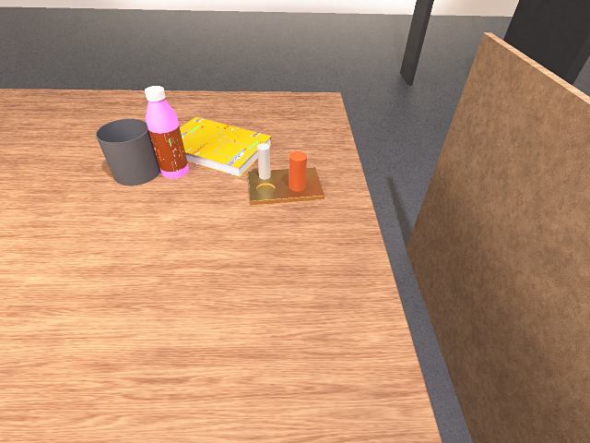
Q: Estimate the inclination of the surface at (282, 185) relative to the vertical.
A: 90 deg.
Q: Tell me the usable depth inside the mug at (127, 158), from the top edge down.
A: 3.4in.
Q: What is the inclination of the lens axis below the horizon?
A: 43 deg.
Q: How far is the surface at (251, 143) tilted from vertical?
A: 90 deg.
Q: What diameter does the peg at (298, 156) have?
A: 1.2in.
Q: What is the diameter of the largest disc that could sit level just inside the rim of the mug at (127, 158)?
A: 3.3in.
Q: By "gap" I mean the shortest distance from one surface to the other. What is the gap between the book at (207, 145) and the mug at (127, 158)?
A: 1.2in.
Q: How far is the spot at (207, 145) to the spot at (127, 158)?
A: 6.4in.
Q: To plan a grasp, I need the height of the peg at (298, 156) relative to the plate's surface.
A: 2.5in.
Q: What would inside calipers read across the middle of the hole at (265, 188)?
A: 1.4in.
